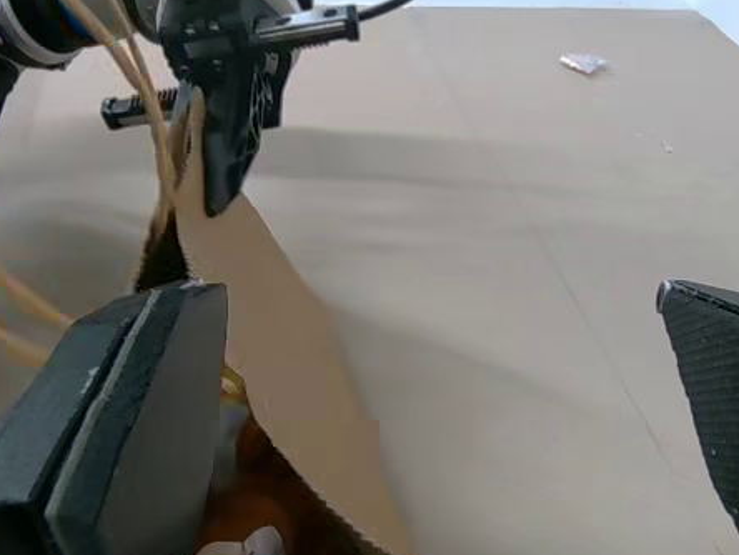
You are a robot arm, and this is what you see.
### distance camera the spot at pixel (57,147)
The spot at pixel (57,147) sits about 0.463 meters away.

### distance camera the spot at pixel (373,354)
The spot at pixel (373,354) sits about 0.362 meters away.

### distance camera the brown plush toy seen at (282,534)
The brown plush toy seen at (282,534) sits about 0.278 meters away.

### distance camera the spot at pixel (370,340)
The spot at pixel (370,340) sits about 0.368 meters away.

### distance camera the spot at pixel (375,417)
The spot at pixel (375,417) sits about 0.335 meters away.

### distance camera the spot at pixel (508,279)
The spot at pixel (508,279) sits about 0.415 meters away.

